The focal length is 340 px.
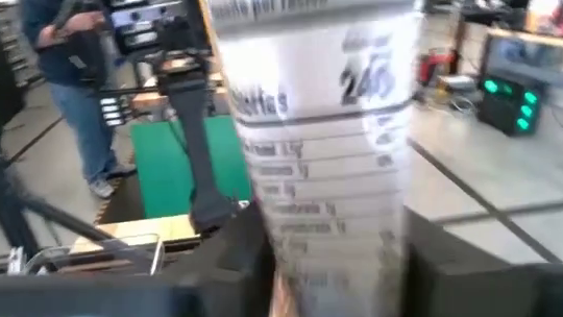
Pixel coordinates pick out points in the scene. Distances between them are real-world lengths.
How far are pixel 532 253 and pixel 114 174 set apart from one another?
2.879 m

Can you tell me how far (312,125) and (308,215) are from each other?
20 millimetres

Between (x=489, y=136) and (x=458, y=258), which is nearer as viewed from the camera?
(x=458, y=258)

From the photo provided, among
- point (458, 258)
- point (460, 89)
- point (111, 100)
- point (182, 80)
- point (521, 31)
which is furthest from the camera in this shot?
point (460, 89)

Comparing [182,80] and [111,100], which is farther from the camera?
[111,100]

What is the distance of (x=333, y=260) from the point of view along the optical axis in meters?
0.075

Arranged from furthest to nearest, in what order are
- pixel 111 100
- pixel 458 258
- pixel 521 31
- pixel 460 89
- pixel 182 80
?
pixel 460 89 → pixel 521 31 → pixel 111 100 → pixel 182 80 → pixel 458 258

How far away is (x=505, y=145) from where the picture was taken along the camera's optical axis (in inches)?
122.44

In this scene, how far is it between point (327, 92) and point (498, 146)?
362.2 centimetres

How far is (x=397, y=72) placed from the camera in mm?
60

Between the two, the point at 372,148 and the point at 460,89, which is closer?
the point at 372,148

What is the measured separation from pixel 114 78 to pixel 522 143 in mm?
3463

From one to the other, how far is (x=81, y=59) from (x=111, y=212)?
102.5 cm

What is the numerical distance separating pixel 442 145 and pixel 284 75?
346.8cm

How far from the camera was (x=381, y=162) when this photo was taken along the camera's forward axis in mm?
66

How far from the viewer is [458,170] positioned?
2.748 metres

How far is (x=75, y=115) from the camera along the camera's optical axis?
2.116m

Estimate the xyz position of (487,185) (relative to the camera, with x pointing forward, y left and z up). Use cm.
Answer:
(253.5, -153.2, -19.6)

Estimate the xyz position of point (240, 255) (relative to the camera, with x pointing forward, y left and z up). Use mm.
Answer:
(64, 8, -18)

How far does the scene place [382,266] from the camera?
75mm

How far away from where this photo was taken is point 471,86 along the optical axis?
165.90 inches

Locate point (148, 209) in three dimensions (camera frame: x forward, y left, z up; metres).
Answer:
(2.197, 0.863, -0.327)

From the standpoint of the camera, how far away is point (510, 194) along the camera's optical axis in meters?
2.410
